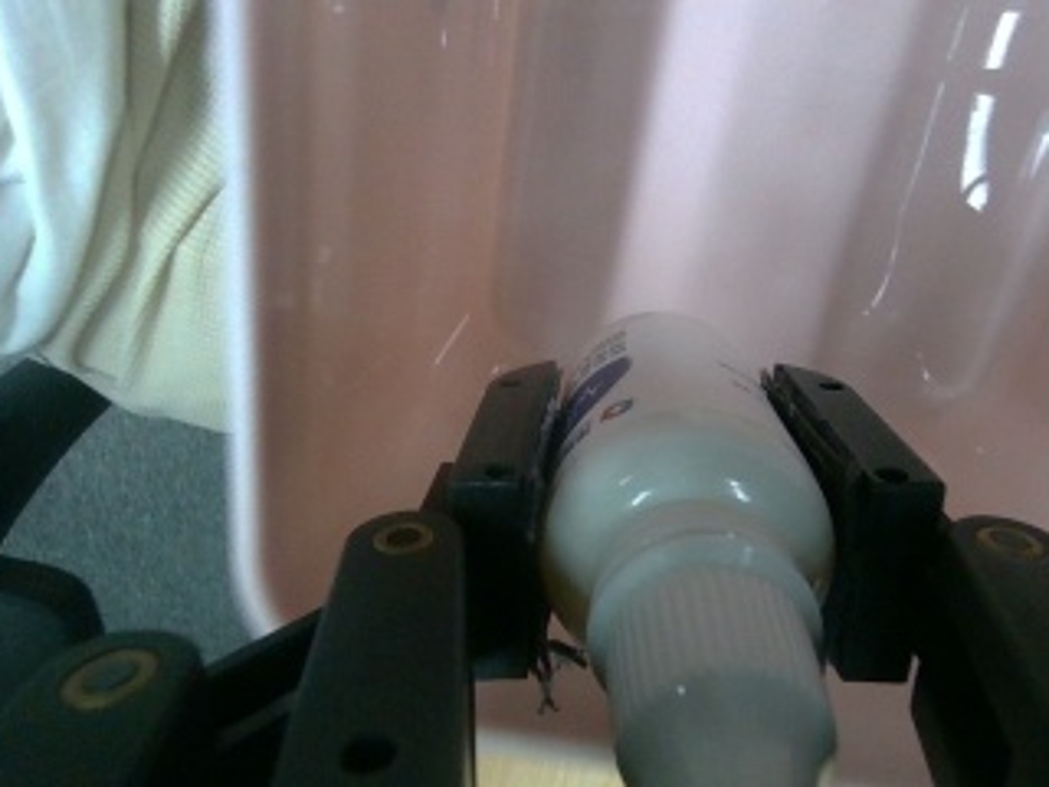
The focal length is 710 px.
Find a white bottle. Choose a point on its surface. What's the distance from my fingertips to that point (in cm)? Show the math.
Where the fingertips would meet: at (647, 447), depth ~ 11.2 cm
White bottle: at (686, 549), depth ~ 6.7 cm
Forward = object depth - fingertip depth = 6.7 - 11.2 = -4.5 cm
Right of the fingertips ~ 0.0 cm
Down from the fingertips ~ 0.6 cm
Total distance = sqrt(forward**2 + right**2 + down**2) = sqrt((-4.5)**2 + 0.0**2 + 0.6**2) = 4.5 cm
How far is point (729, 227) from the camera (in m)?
0.187
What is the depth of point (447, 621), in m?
0.062
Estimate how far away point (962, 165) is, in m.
0.176
